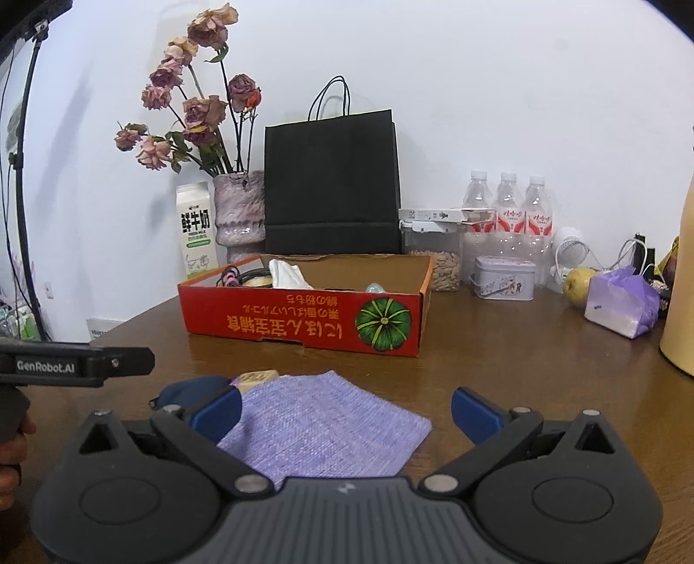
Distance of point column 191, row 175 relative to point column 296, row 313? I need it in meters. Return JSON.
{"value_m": 0.609}
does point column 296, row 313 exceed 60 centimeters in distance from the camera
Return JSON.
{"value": false}
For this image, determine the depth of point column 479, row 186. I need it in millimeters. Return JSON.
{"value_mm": 558}
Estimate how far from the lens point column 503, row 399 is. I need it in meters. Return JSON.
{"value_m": 0.252}
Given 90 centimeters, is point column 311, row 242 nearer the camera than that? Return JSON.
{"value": true}
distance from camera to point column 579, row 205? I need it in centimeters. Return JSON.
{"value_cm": 52.6}
